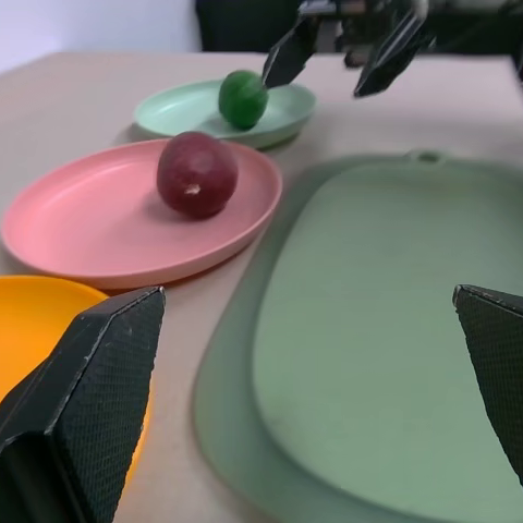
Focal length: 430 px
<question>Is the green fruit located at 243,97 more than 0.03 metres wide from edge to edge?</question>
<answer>Yes.</answer>
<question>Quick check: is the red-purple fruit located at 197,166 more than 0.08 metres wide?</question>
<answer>No.</answer>
